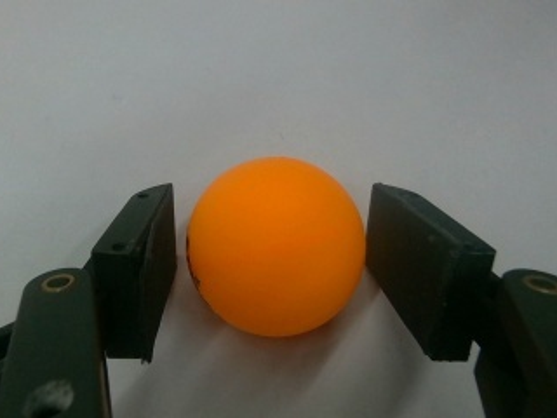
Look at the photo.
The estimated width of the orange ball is 3 cm.
